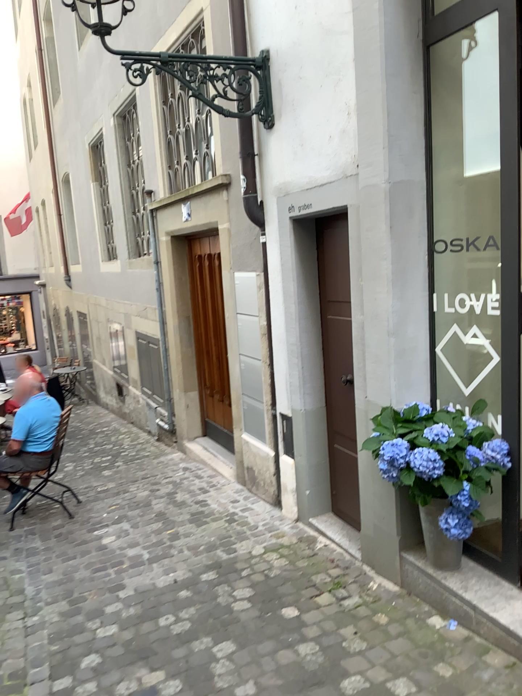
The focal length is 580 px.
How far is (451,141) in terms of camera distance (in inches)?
110

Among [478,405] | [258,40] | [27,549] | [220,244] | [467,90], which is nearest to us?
[478,405]

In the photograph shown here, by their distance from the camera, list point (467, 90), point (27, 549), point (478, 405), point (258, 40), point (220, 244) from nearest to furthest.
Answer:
point (478, 405) < point (467, 90) < point (258, 40) < point (27, 549) < point (220, 244)

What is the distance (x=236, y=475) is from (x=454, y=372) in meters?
2.38

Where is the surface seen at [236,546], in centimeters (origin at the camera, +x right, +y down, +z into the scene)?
(-16, 126, 362)

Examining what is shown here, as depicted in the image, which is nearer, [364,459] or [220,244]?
[364,459]

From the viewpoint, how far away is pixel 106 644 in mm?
2723

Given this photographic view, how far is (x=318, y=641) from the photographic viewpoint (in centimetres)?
250

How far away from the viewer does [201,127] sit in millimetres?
4652

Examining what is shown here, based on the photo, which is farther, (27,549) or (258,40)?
(27,549)

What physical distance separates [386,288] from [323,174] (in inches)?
30.7

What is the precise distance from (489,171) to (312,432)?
181 centimetres

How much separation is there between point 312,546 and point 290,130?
2453 mm

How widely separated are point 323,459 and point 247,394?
3.02ft

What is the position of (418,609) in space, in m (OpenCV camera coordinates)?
(0.71, 1.20, 2.64)

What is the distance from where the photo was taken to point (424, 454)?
95.4 inches

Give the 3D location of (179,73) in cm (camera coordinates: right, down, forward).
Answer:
(-48, -157, 332)

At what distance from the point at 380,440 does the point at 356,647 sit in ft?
2.84

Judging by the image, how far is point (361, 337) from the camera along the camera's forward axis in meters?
2.88

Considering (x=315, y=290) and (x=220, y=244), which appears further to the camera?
(x=220, y=244)

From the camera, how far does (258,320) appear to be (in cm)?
400

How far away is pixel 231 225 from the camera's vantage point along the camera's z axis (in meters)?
4.34

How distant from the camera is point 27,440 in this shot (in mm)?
4539
